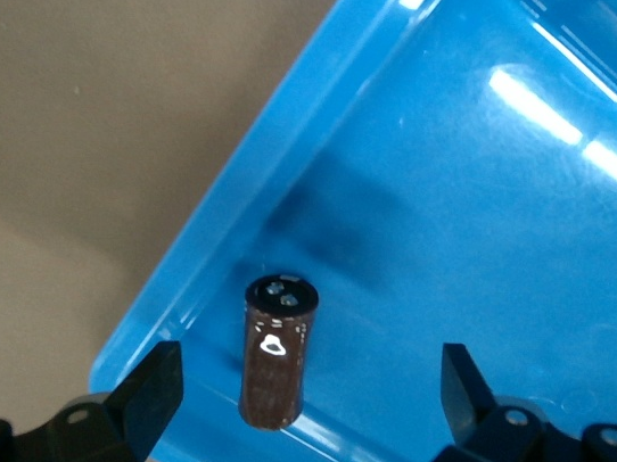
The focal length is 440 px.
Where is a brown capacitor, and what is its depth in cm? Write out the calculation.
Pixel: (276, 360)
Edge pixels: (273, 431), (283, 275)
Span in the image = sqrt((283 - 273)^2 + (431 - 275)^2) = 156 px
Real span: about 6.5 cm
Depth = focal length * real span / span in the image = 440 * 6.5 / 156 = 18.3 cm
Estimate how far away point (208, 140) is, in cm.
17.2
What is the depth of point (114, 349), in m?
0.17
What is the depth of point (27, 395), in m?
0.23
